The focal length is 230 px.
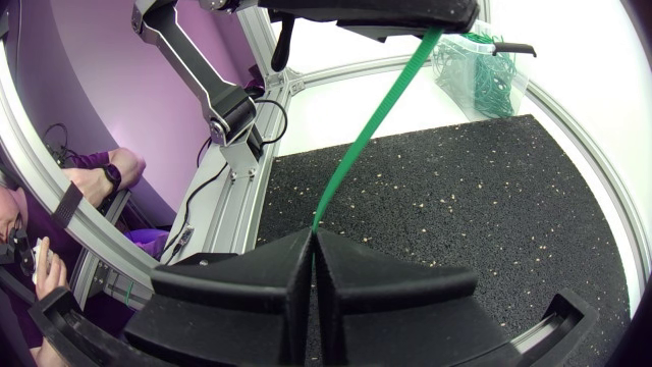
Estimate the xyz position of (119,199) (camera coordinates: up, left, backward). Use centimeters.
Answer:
(-7.6, 54.8, -46.9)

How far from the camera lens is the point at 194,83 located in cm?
31.8

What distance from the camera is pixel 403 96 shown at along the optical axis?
1.725ft

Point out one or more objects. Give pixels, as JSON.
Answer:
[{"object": "transparent bin", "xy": [484, 75]}]

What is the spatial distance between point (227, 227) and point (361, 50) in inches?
24.94

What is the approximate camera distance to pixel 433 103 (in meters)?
0.47

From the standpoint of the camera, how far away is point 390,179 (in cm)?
34.0

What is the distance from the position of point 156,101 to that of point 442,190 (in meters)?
1.73

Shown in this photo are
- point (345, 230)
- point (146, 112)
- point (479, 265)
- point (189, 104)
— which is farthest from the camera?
point (189, 104)

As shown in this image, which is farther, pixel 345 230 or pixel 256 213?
pixel 256 213

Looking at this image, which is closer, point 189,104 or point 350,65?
point 350,65

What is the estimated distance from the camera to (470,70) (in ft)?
1.07

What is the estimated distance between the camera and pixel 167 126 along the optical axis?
1394 mm

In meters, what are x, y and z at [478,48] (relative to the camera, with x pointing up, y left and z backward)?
(0.197, -0.258, -0.263)

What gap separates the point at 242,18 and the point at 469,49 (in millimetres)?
588

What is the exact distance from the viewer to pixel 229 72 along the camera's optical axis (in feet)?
8.25

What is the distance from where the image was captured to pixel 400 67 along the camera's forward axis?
2.101 ft

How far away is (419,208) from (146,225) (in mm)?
1916
